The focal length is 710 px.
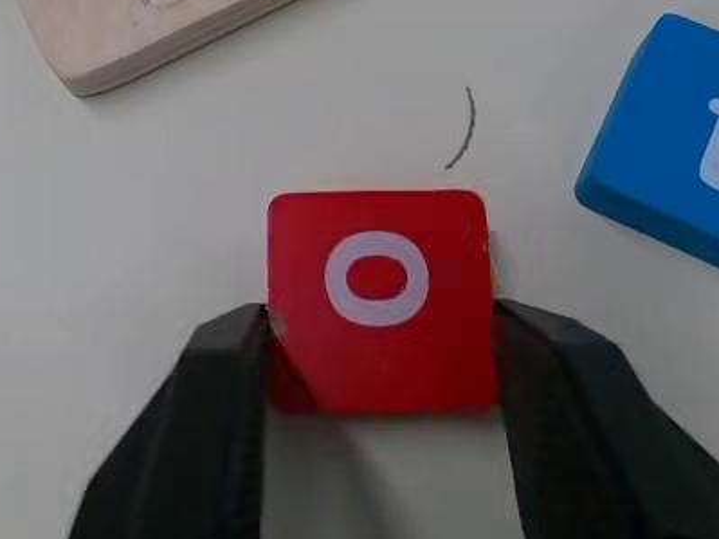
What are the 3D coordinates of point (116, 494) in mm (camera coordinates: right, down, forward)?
(-22, 21, 64)

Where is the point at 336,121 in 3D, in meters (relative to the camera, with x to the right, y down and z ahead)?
(-0.004, -0.027, 0.129)

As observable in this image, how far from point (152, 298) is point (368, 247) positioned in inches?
1.66

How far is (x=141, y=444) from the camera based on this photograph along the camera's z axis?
0.226 ft

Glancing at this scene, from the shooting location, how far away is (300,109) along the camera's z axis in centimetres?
13.0

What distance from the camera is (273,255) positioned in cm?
10.1

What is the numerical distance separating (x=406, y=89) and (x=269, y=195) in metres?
0.032

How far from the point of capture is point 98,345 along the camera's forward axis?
0.118 metres

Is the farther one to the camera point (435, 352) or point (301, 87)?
point (301, 87)

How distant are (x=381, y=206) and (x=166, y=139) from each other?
4.8 cm

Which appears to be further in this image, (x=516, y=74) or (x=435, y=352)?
(x=516, y=74)

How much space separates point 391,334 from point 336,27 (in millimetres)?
66

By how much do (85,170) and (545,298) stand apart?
8.4cm

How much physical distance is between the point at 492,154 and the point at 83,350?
79 mm

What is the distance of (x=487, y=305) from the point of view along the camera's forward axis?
100 millimetres

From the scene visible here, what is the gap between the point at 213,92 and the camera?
130 mm

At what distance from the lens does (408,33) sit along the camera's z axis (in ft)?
0.440

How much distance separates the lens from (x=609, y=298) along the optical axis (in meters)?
0.123

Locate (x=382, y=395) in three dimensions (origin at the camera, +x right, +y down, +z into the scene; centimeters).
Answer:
(0.3, 1.7, 9.6)

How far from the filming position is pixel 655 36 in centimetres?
11.9
